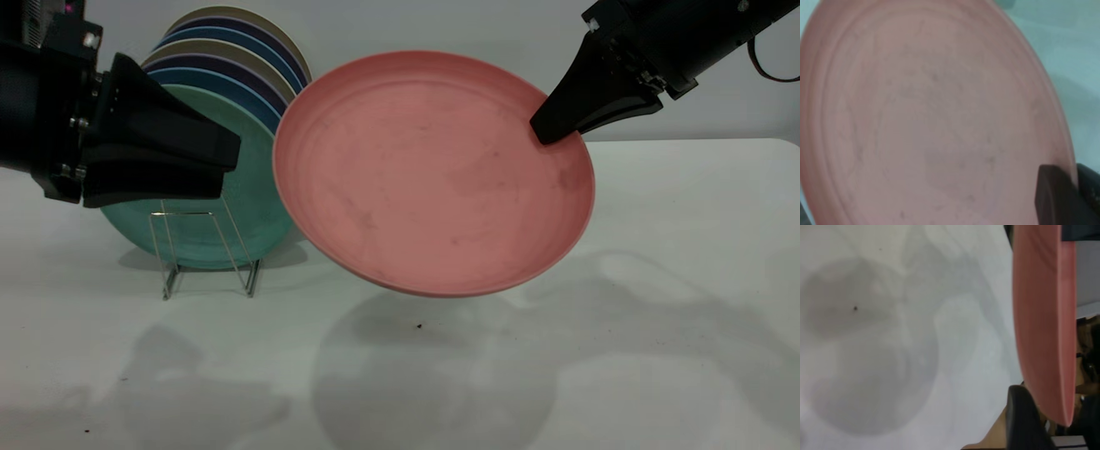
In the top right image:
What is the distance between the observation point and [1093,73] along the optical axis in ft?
1.023

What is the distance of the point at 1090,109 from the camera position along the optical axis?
12.10 inches

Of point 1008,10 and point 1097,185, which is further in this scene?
point 1008,10

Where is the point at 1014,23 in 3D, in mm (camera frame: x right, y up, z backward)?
(87, 118, -372)

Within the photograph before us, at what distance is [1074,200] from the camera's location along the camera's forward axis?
9.7cm

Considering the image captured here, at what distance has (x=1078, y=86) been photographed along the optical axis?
0.318 meters

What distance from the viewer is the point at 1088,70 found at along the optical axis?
31.5 cm

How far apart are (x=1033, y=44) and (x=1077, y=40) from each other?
0.164 ft

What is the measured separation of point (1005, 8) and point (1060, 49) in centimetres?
9.9

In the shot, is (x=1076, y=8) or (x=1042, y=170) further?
(x=1076, y=8)

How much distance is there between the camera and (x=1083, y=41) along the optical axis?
1.059ft

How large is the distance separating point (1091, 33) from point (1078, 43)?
0.017 m

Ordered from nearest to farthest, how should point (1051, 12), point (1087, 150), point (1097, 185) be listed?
1. point (1097, 185)
2. point (1087, 150)
3. point (1051, 12)

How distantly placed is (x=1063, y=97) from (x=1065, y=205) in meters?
0.255

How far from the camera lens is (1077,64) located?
322mm

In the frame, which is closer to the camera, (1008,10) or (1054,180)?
(1054,180)

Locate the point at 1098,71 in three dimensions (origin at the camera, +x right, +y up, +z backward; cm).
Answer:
(16.2, 4.7, -30.9)

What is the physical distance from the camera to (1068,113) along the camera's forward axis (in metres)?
0.319

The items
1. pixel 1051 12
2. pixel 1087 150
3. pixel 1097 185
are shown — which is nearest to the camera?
pixel 1097 185

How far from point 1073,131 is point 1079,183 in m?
0.217

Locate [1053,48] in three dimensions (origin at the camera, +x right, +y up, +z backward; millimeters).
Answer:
(126, 79, -340)

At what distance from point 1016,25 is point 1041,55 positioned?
0.055 meters

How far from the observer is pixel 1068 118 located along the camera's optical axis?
31.8 centimetres
